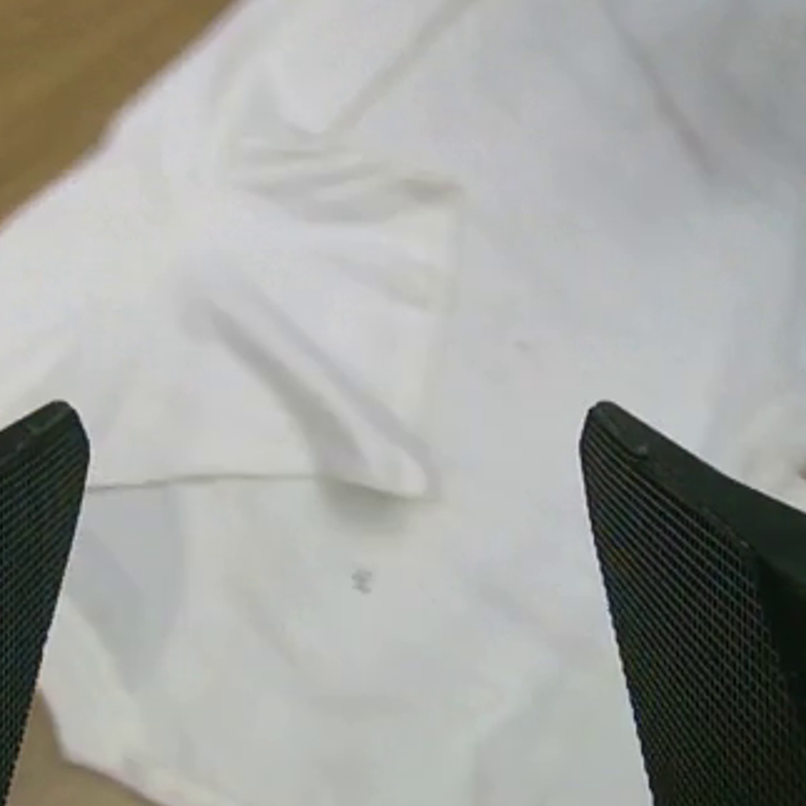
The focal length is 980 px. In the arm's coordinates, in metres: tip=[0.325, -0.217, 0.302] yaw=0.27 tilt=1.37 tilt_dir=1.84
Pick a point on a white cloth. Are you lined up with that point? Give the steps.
White cloth: pixel (592, 121)
Going straight down, the gripper lands at: (330, 679)
Offset right in the picture ≈ 0.137 m
Offset up in the picture ≈ 0.287 m
Picture right, in the arm's axes = (cos(yaw), sin(yaw)) = (cos(0.27), sin(0.27)) = (0.964, 0.267)
Picture up, in the arm's axes = (-sin(yaw), cos(yaw)) = (-0.267, 0.964)
Move = offset right × picture right + offset up × picture up = 0.137 × (0.964, 0.267) + 0.287 × (-0.267, 0.964) = (0.055, 0.313) m
New position = tip + move = (0.325, -0.217) + (0.055, 0.313) = (0.380, 0.096) m
Length of the move = √(0.055² + 0.313²) = 0.318 m
Lined up (within 0.02 m)? 0.318 ≥ 0.02, so no
